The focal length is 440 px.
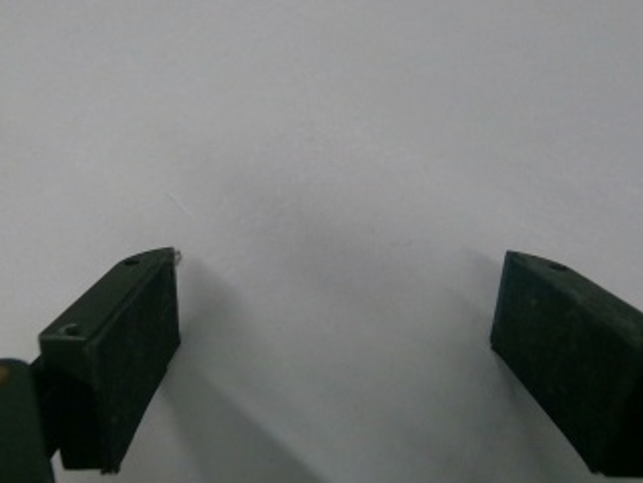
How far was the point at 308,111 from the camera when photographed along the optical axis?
138 mm

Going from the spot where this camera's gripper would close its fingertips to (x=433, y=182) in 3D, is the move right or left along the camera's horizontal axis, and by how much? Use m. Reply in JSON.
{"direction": "right", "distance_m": 0.030}

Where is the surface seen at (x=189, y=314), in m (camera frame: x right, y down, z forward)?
(-0.032, 0.018, 0.103)

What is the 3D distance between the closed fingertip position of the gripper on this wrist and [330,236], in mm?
9

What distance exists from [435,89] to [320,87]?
0.124 ft

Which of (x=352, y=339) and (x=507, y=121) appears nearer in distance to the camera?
(x=352, y=339)

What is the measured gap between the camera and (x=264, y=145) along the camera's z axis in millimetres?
130

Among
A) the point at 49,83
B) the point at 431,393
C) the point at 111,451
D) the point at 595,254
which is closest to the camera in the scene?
the point at 111,451

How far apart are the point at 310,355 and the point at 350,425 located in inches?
0.67

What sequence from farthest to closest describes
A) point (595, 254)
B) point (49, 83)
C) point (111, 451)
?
point (49, 83)
point (595, 254)
point (111, 451)

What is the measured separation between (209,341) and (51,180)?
6.9 cm

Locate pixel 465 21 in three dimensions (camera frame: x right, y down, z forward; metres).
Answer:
(0.053, -0.082, 0.165)

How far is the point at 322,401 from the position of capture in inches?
3.74

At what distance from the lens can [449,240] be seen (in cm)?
11.7

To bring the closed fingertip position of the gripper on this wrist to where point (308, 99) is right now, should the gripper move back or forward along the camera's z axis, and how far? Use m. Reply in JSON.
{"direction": "forward", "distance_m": 0.028}

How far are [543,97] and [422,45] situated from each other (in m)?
0.04

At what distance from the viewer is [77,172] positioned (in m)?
0.12

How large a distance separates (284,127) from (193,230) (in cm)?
4.4

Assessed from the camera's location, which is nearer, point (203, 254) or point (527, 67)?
point (203, 254)

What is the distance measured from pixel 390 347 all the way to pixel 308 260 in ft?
0.10

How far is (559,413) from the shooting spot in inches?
2.68

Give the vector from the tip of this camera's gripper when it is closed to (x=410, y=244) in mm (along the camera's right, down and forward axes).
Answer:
(22, -6, 3)

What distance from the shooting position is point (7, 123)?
130 millimetres

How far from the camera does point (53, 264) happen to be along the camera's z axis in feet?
0.35

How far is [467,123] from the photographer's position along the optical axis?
13.9 cm

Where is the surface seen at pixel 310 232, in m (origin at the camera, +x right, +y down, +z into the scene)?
(-0.003, -0.002, 0.116)

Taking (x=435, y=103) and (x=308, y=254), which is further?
(x=435, y=103)
